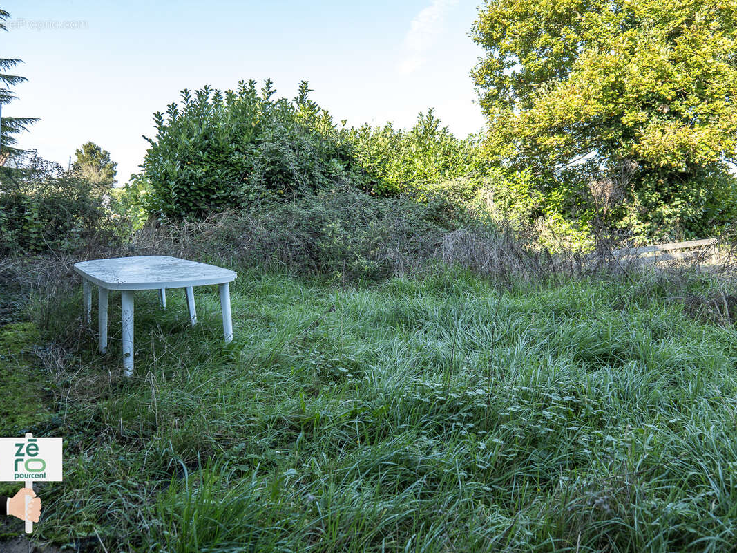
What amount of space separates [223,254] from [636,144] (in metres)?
10.4

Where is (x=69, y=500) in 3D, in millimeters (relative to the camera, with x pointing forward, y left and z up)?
(1516, 1017, -763)

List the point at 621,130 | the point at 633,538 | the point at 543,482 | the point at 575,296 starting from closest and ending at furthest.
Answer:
the point at 633,538
the point at 543,482
the point at 575,296
the point at 621,130

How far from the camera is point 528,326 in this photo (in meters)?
3.18

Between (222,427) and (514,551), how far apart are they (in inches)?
51.1

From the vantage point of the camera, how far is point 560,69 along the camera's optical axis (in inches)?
518

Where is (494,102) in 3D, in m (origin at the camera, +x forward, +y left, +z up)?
(14.59, -4.28, 5.88)

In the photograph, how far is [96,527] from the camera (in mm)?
1414

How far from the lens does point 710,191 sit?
10999 millimetres

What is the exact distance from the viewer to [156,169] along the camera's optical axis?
7134mm

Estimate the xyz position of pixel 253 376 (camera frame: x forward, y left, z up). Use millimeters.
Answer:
(2568, 673, -583)

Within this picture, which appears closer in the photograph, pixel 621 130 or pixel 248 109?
pixel 248 109

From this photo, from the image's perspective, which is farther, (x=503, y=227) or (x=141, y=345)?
(x=503, y=227)

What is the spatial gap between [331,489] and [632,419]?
147cm

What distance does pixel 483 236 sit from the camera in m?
6.27

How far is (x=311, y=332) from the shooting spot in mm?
3332

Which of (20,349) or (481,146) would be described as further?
(481,146)

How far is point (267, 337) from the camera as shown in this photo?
10.7ft

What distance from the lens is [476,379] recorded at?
244 centimetres

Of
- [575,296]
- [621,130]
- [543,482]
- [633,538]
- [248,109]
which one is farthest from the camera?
[621,130]

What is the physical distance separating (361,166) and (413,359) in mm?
6443

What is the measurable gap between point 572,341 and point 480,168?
7232 mm

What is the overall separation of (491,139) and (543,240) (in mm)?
7563
